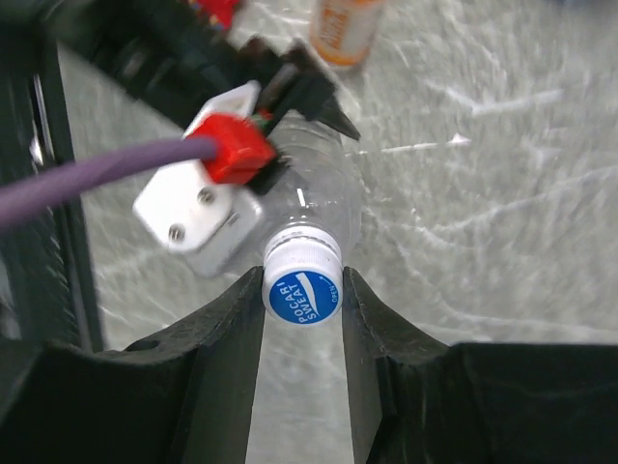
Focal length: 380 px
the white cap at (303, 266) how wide 2.8 cm
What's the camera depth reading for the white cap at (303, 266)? 13.0 cm
